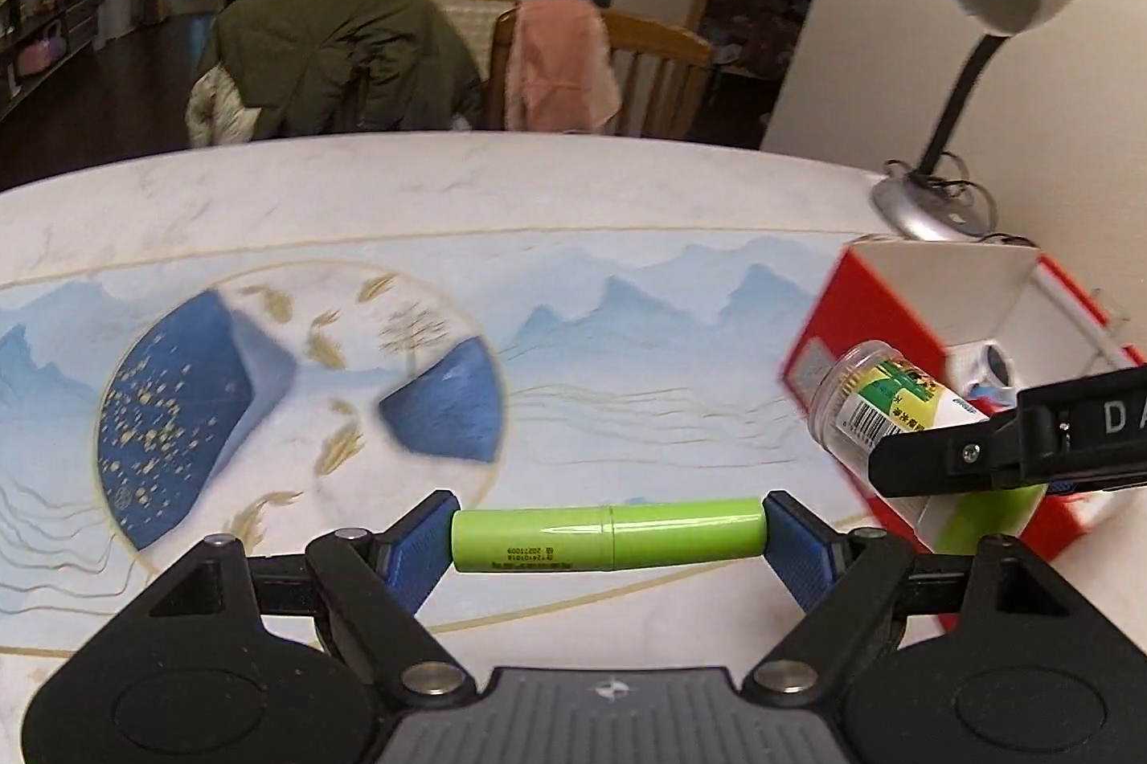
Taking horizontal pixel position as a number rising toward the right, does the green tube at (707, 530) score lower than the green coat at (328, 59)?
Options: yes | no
no
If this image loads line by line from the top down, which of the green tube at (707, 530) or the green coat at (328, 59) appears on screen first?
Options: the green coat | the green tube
the green coat
